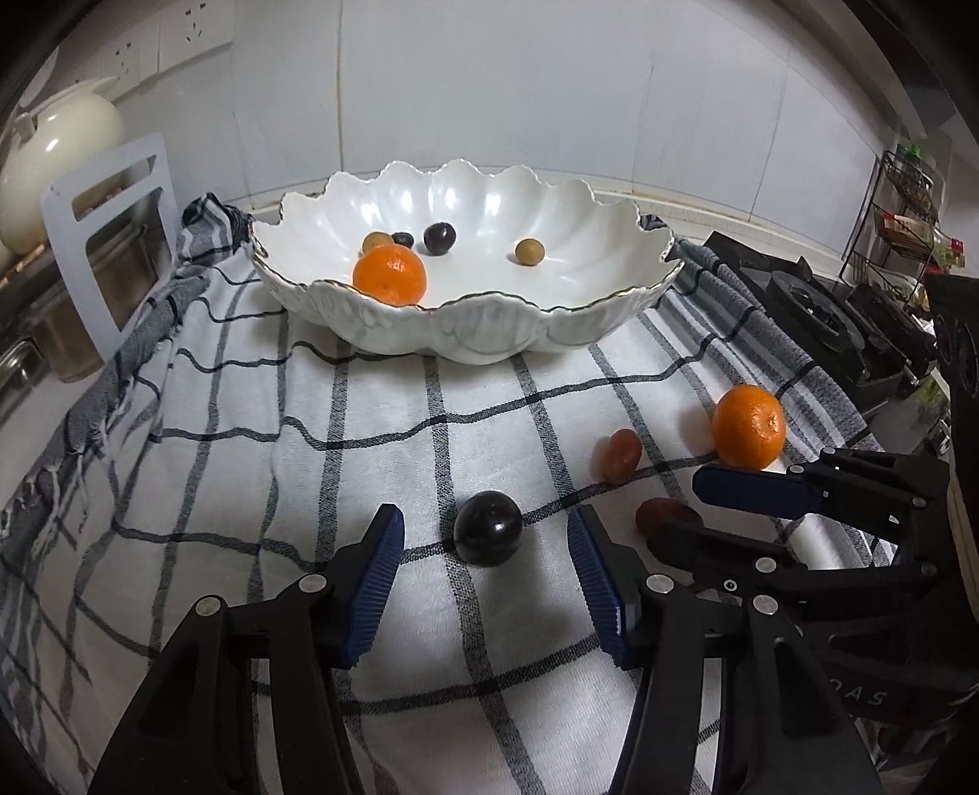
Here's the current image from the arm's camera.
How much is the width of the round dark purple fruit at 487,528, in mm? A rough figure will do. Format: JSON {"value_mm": 24}
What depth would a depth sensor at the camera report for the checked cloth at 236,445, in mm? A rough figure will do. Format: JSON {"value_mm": 163}
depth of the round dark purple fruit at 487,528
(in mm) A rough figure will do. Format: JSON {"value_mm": 127}
